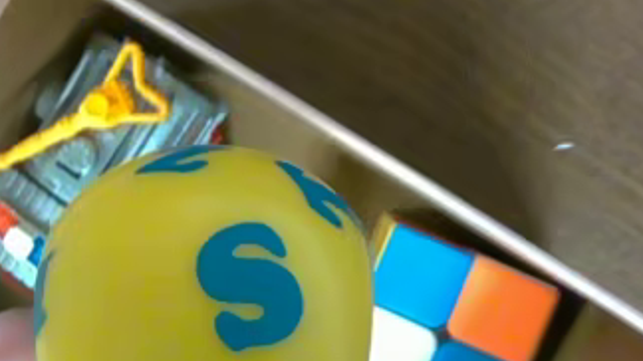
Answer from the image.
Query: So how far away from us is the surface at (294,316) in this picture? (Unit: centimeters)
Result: 6.8 cm
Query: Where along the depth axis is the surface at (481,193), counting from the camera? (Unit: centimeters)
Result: 25.1 cm
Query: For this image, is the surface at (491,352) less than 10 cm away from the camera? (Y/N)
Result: N
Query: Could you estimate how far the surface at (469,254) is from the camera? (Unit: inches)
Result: 7.9 in
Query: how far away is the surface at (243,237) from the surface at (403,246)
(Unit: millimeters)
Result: 133 mm
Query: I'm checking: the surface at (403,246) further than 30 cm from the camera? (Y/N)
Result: N
